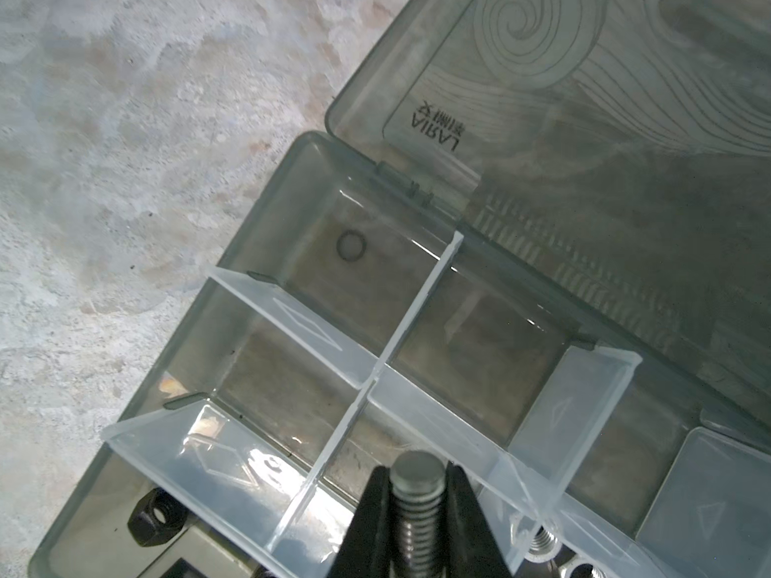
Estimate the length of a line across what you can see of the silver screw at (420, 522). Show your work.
True span ≈ 1.0 cm
Endpoints: (394, 522), (442, 522)
Span in the image = 442 − 394 = 48 px
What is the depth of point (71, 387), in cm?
18.1
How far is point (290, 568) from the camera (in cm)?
11.7
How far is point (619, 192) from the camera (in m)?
0.176
